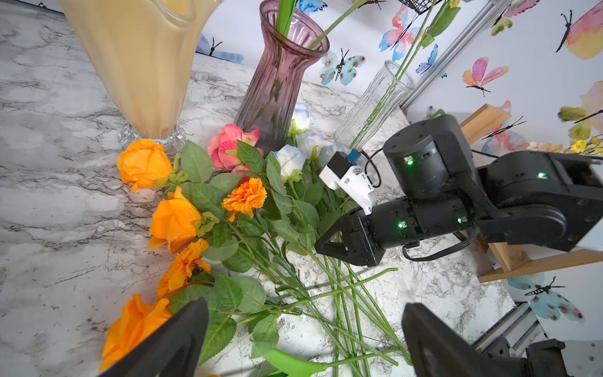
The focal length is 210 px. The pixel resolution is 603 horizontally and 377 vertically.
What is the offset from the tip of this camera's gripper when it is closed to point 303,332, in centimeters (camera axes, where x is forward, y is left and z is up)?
(21.2, 0.2, -14.0)

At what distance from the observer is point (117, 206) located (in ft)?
0.92

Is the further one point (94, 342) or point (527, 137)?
point (527, 137)

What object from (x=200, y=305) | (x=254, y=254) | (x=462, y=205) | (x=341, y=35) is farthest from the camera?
(x=341, y=35)

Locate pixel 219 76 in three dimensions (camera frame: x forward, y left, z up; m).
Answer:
(0.479, 0.193, 0.245)

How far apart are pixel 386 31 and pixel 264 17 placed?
1.669ft

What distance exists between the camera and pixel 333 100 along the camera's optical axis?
0.64 meters

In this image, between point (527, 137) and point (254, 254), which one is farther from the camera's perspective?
point (527, 137)

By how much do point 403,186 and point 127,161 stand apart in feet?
1.04

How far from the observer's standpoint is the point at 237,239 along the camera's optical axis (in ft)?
0.98

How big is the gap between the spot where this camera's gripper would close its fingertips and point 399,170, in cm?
15.6

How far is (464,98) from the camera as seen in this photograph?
702mm

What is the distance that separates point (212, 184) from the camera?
1.000 feet

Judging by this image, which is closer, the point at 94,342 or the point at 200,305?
the point at 200,305

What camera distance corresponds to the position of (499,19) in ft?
2.01

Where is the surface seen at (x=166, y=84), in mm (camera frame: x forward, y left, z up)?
(233, 152, 112)

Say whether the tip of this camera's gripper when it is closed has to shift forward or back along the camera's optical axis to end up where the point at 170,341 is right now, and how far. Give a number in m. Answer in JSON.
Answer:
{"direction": "back", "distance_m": 0.022}

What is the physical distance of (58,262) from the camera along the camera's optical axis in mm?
234

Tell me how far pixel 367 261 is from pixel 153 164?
28.9 cm

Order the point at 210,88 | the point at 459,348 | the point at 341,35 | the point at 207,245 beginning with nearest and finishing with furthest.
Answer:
1. the point at 459,348
2. the point at 207,245
3. the point at 210,88
4. the point at 341,35

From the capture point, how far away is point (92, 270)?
24.3 cm

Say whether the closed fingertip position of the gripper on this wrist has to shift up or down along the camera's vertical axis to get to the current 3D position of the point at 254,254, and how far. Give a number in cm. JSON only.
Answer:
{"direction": "down", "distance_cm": 3.1}

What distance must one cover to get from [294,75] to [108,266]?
1.066 ft

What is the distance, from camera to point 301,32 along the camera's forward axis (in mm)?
307

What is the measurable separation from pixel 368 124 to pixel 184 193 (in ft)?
1.29

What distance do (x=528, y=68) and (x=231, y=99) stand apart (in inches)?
30.91

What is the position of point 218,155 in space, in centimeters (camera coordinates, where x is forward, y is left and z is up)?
(33.0, 13.4, 5.3)
